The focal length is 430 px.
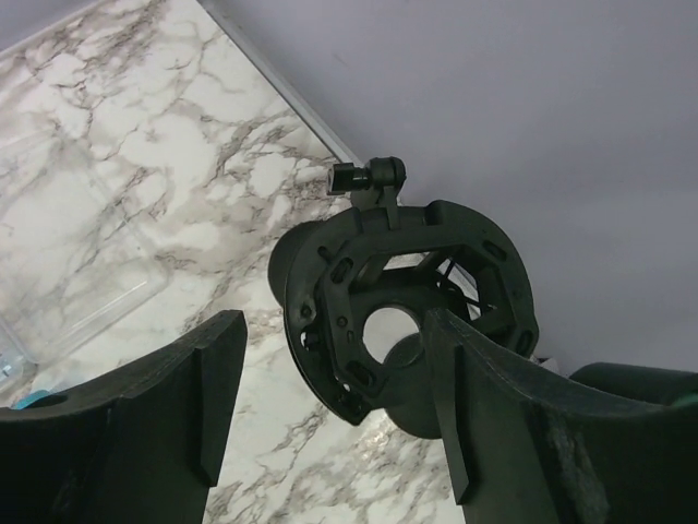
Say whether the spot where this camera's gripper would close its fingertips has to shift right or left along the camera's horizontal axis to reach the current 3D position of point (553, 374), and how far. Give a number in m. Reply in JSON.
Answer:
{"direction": "right", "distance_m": 0.047}

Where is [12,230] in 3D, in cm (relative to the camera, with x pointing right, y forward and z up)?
(-33.6, 41.9, 3.3)

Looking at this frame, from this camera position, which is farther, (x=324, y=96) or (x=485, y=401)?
(x=324, y=96)

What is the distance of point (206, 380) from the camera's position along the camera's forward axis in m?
0.11

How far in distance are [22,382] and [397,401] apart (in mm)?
390

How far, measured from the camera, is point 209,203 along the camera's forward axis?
1.498ft

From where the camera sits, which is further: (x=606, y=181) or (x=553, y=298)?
(x=553, y=298)

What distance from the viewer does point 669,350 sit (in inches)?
13.73

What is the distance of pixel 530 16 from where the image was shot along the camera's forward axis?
25.2 centimetres

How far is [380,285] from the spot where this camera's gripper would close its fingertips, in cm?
5.9

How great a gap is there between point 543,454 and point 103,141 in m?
0.51

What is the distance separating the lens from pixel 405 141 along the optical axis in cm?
43.9

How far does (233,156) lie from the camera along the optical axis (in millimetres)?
471

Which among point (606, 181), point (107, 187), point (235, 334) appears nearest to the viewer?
point (235, 334)

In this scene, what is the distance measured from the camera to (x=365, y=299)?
19.9cm

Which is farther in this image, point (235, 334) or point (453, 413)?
point (235, 334)

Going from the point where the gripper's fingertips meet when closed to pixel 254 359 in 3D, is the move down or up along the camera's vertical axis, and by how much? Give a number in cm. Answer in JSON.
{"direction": "down", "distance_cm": 7.7}

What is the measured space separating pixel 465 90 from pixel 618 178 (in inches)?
5.07

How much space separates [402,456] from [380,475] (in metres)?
0.03

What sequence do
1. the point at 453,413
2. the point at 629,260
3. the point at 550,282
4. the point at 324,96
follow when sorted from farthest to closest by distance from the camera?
the point at 324,96 > the point at 550,282 > the point at 629,260 > the point at 453,413

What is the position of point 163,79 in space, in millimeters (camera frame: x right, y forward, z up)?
(-211, 475, 207)

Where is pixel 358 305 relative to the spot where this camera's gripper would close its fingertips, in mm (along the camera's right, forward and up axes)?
(9, 46, 1)

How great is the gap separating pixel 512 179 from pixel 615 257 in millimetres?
100

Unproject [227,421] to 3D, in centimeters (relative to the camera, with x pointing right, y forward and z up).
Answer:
(-3.7, 12.7, -4.7)

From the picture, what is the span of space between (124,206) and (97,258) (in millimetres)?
59

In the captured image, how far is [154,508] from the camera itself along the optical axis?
0.08m

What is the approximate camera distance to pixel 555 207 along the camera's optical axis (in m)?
0.34
